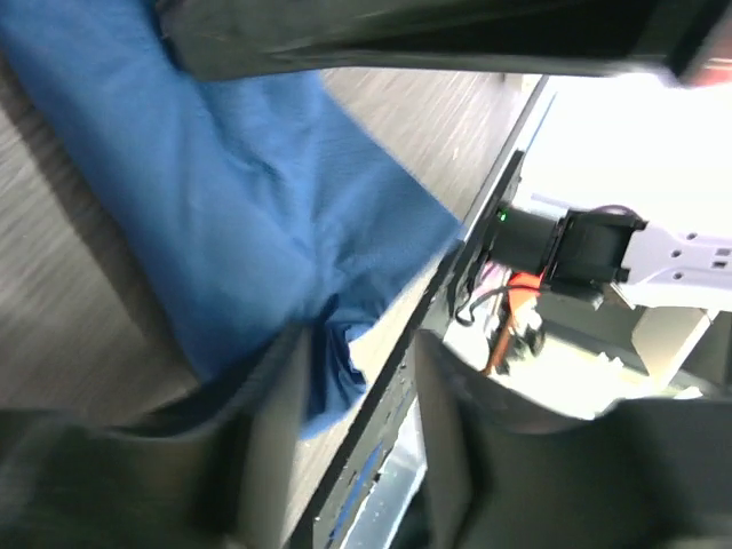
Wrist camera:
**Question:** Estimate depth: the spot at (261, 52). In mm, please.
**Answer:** 75

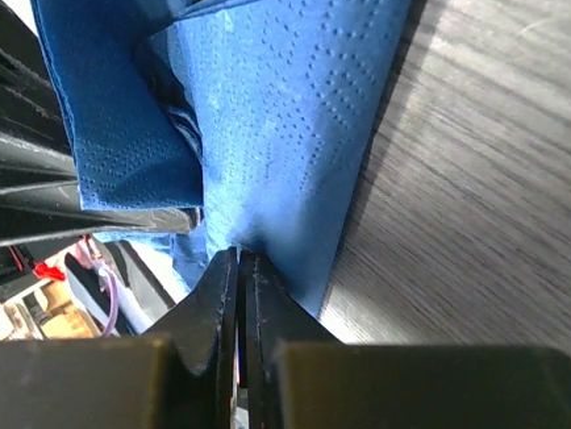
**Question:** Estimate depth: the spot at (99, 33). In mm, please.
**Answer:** 110

